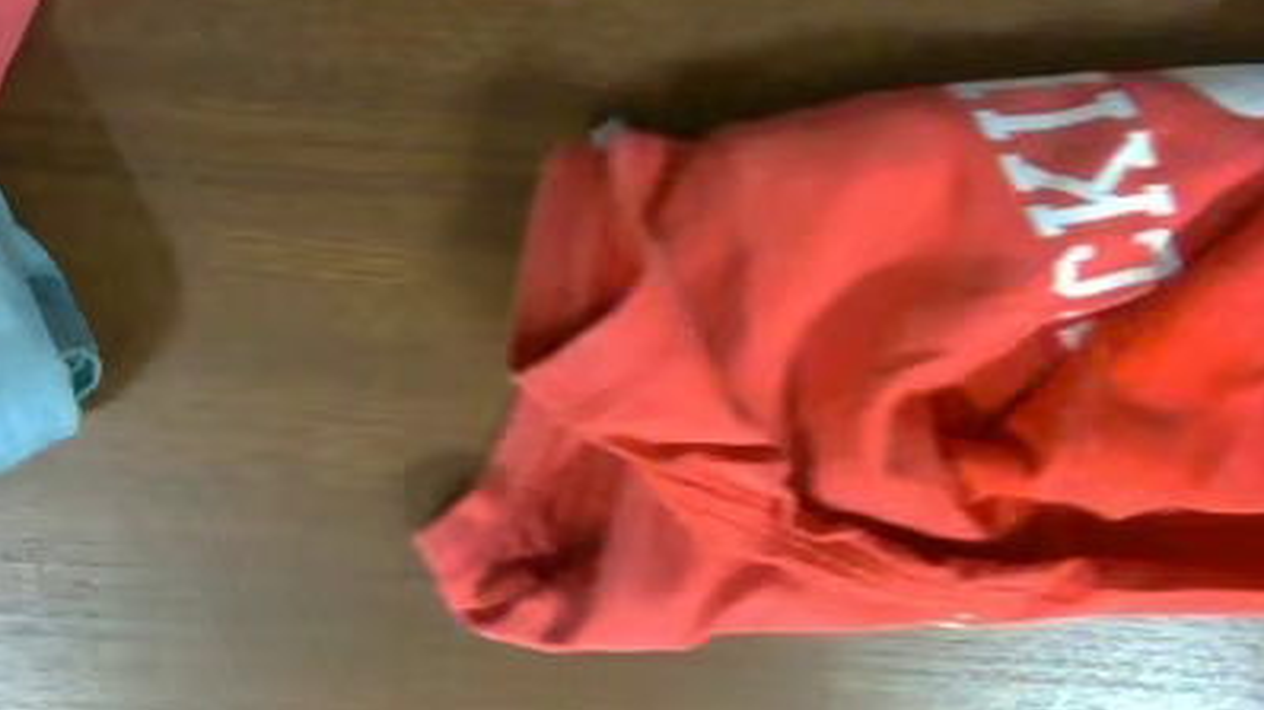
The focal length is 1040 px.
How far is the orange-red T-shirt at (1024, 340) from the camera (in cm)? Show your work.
Physical size ≈ 15.2 cm
Edge pixels: (1014, 80), (1036, 617)
Apparent size = sqrt((1036 - 1014)^2 + (617 - 80)^2) = 537 px
Depth = focal length * physical size / apparent size = 1040 * 15.2 / 537 = 29.4 cm
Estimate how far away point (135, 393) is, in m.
0.308
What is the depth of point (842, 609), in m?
0.308
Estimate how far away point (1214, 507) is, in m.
0.299
